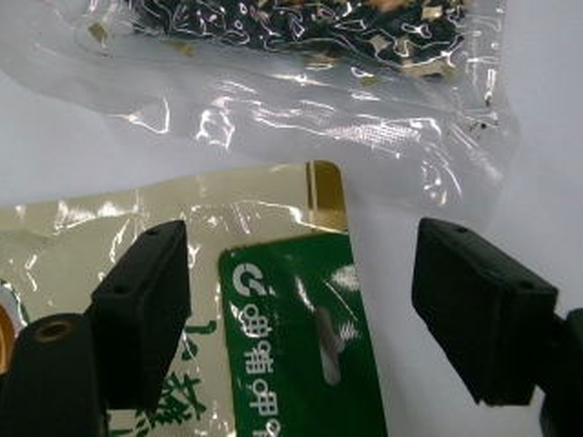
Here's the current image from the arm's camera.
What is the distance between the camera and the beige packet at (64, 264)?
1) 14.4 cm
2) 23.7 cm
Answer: 1
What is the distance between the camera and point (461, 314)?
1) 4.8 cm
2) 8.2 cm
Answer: 2
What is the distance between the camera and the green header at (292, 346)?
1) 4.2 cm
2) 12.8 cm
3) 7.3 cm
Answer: 2
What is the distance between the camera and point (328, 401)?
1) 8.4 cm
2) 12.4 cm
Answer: 2
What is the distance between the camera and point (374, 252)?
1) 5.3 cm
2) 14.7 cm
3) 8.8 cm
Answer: 2
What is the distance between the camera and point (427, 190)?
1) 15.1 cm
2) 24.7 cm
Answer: 1
